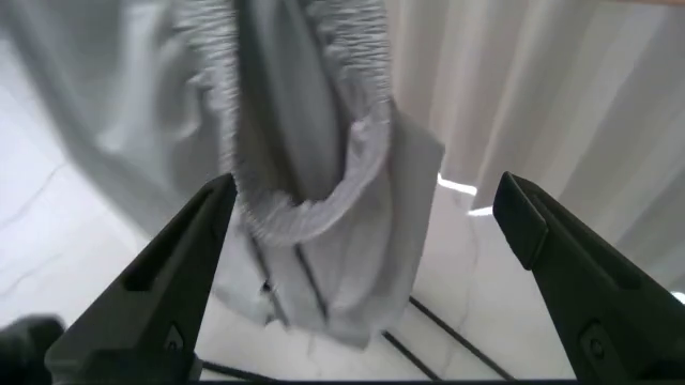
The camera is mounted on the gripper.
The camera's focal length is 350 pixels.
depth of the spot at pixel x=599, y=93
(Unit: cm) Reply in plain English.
The camera sees the spot at pixel x=599, y=93 at a depth of 89.3 cm.
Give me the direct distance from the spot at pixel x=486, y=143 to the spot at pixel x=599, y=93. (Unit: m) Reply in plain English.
The estimated distance from the spot at pixel x=599, y=93 to the spot at pixel x=486, y=143 is 0.401 m.
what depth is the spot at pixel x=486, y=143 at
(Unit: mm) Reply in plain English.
The estimated depth of the spot at pixel x=486, y=143 from the camera is 1258 mm.
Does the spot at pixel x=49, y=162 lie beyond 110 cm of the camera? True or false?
True
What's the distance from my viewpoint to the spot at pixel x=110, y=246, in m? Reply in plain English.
The spot at pixel x=110, y=246 sits 1.323 m from the camera.
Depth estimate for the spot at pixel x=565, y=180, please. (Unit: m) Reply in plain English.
The estimated depth of the spot at pixel x=565, y=180 from the camera is 1.092 m.
